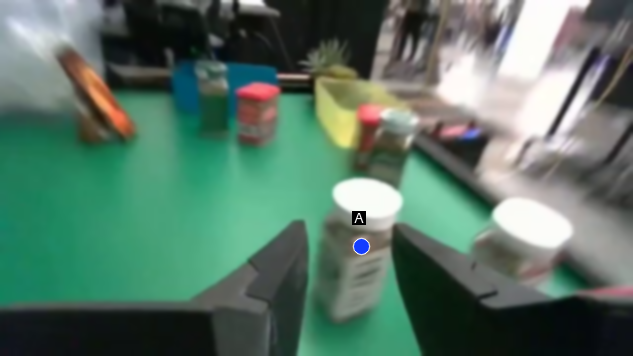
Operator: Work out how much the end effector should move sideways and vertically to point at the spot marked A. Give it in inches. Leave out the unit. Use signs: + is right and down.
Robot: [+0.6, +2.3]
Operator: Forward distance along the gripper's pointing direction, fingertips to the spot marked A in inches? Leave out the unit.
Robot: 3.4
